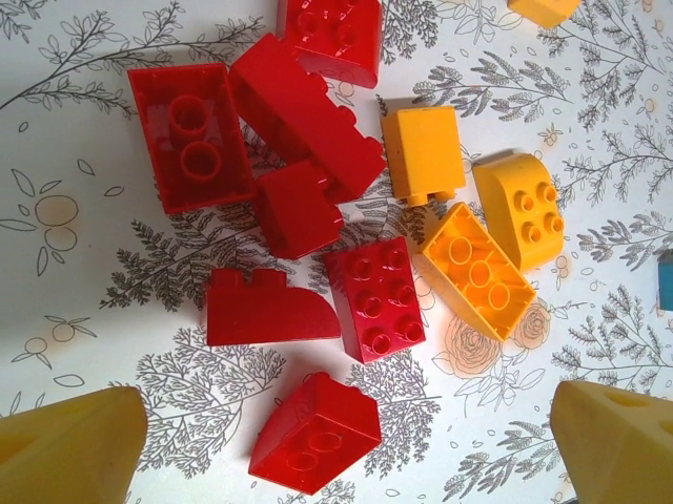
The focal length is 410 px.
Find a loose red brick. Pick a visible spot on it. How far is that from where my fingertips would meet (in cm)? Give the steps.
Where the fingertips would meet: at (347, 402), depth ≈ 9.4 cm
Loose red brick: at (313, 433), depth ≈ 15.2 cm
Forward = object depth − fingertip depth = 15.2 − 9.4 = 5.8 cm
Right of the fingertips ≈ -1.2 cm
Down from the fingertips ≈ 3.3 cm
Straight-line distance = √(forward² + right² + down²) = √(5.8² + (-1.2)² + 3.3²) = 6.8 cm
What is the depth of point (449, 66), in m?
0.207
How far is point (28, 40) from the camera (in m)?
0.139
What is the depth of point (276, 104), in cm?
14.1
